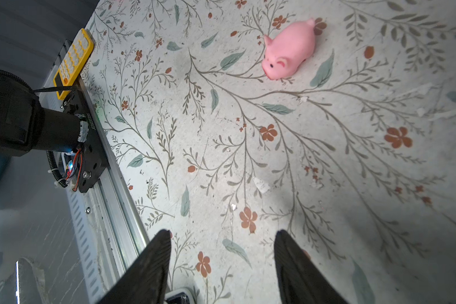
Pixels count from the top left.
Query: What left/right and up/down correction puts the small pink plastic pig dead ahead of the jaws?
a) 2.2in right, then 3.0in up
b) 2.2in left, then 3.0in down
c) 2.2in right, then 3.0in down
d) 2.2in left, then 3.0in up
Result: a
Query: How far forward until the jaws are level with the small pink plastic pig?
a) 3.8in
b) 0.8in
c) 1.8in
Result: a
